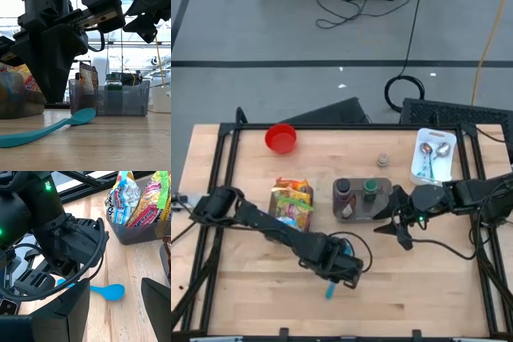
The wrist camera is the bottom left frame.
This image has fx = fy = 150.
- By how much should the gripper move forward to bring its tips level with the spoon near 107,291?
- Only counting the approach direction, the spoon near 107,291 is forward of the fingertip plane by 18.1cm.
